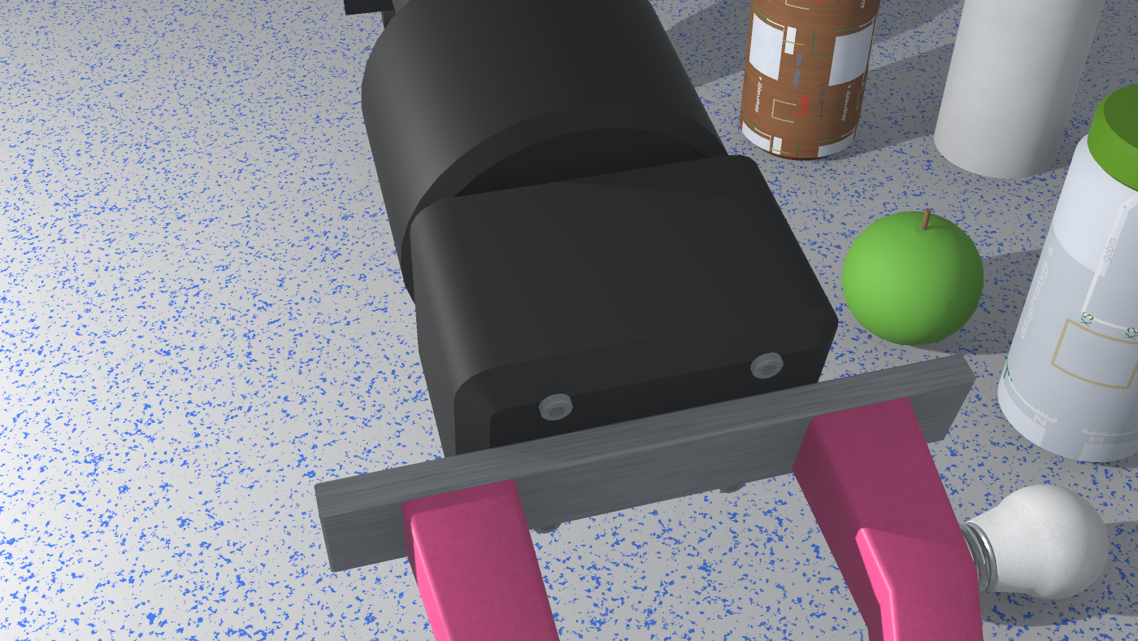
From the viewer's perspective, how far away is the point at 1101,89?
71.0 centimetres

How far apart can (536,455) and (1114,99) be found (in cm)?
33.1

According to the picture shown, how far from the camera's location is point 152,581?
1.500ft

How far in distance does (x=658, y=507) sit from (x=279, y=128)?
1.126 ft

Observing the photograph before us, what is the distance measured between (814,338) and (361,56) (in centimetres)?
60.7

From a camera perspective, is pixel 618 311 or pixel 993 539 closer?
pixel 618 311

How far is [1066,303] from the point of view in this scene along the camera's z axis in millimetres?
452

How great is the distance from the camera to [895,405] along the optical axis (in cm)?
19.4

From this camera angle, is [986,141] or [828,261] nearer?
[828,261]

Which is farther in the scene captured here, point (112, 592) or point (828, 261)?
point (828, 261)

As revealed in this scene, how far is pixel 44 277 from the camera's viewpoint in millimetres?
591

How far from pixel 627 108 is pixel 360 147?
1.610 feet

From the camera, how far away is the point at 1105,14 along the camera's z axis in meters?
0.78

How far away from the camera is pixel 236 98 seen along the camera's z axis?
71.2 cm

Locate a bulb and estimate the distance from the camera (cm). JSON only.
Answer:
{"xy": [1038, 543], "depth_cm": 42.3}

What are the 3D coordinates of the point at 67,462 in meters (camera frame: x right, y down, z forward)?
(-0.210, 0.059, 0.502)

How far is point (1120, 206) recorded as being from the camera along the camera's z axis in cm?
41.5

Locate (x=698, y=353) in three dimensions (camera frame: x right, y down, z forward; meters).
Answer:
(0.020, 0.005, 0.183)
